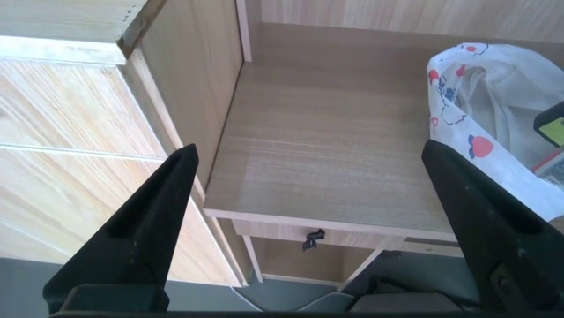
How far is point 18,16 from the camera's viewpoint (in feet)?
0.713

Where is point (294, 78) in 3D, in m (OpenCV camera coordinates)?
(0.025, -0.170, 0.569)

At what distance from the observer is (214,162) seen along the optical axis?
0.459 metres

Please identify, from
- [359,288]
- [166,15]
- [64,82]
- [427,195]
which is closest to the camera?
[64,82]

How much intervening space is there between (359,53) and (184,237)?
519 mm

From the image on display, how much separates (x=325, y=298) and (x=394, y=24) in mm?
856

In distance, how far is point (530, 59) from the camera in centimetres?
46.9

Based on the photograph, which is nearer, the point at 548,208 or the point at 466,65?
the point at 548,208

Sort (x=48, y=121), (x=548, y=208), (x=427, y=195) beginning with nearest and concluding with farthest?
(x=48, y=121) → (x=548, y=208) → (x=427, y=195)

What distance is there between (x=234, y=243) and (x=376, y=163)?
387 millimetres

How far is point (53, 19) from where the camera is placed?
21.7cm

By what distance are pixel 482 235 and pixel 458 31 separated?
2.364 ft

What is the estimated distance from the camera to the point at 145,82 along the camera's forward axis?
252 millimetres

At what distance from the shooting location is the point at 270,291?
1.009 meters

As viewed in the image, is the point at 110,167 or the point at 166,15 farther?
the point at 110,167

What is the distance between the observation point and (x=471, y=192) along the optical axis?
9.5 centimetres

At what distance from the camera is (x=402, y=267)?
1063 mm

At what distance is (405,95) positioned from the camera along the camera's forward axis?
552 mm

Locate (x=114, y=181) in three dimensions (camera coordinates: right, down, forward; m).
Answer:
(-0.226, 0.022, 0.389)

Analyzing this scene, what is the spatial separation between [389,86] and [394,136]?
12.6 cm

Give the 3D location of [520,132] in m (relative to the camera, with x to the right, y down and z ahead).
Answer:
(0.401, -0.056, 0.486)

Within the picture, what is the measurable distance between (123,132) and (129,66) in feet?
0.272

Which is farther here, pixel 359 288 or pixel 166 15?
pixel 359 288
